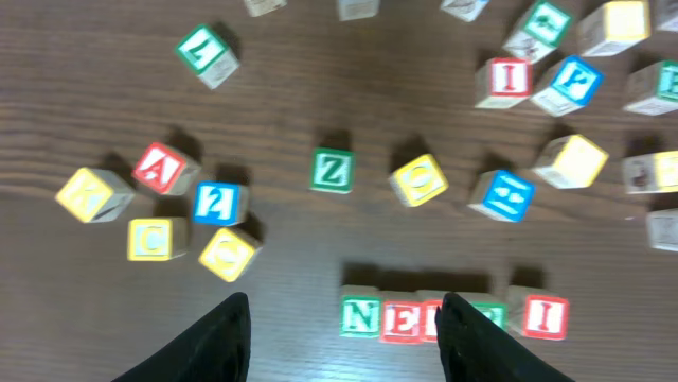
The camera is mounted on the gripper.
Input: distance camera the wooden block at (x=165, y=170)
(A) 145.9 centimeters
(B) 81.0 centimeters
(C) 25.0 centimeters
(D) 45.0 centimeters
Output: C
Input: What's the as-the-crow-flies distance from the wooden cube at (x=570, y=162) to the wooden block at (x=165, y=170)?
(A) 44.6 centimeters
(B) 66.4 centimeters
(C) 29.9 centimeters
Output: C
Input: What gripper opening do I need for the wooden cube at (x=570, y=162)?
(A) 1.2 centimeters
(B) 4.2 centimeters
(C) 2.7 centimeters
(D) 1.8 centimeters
Output: B
Input: distance camera the wooden cube at (x=570, y=162)
(A) 8.8 centimeters
(B) 25.5 centimeters
(C) 15.0 centimeters
(D) 5.2 centimeters
Output: B
